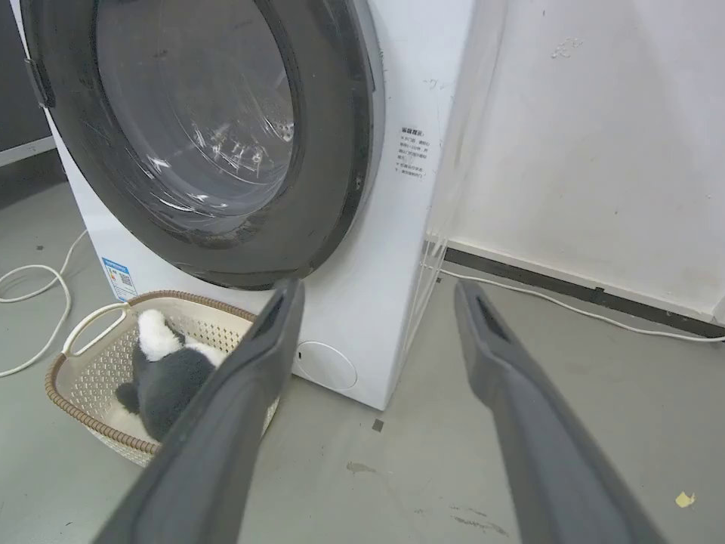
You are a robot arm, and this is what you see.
(1) From point (718, 428), how far is point (513, 269)?
A: 82.3 centimeters B: 51.8 centimeters C: 207.6 centimeters D: 130.7 centimeters
Solution: B
(2) Which is closer to where the photo was taken from, point (268, 65) or point (91, 281)?
A: point (91, 281) B: point (268, 65)
Solution: B
(3) How far from the camera would you say point (296, 508) is?
A: 53.3 centimeters B: 8.2 centimeters C: 28.5 centimeters D: 15.3 centimeters
Solution: A
(4) what depth is point (718, 428) at
A: 36.4 centimeters B: 67.6 centimeters
Solution: B
(5) Tell me the distance from the viewpoint to point (513, 269).
A: 60.3 centimeters B: 97.3 centimeters
Solution: B
(6) Tell me the distance between point (268, 65) and point (296, 508).
A: 19.4 centimeters B: 58.4 centimeters C: 33.6 centimeters
Solution: B
(7) I'm trying to figure out if point (560, 323) or point (319, 502) is closer to the camera. Which?
A: point (319, 502) B: point (560, 323)
Solution: A
(8) Please determine how far apart point (560, 323) and point (91, 281) are.
A: 111.5 centimeters B: 226.1 centimeters
Solution: A
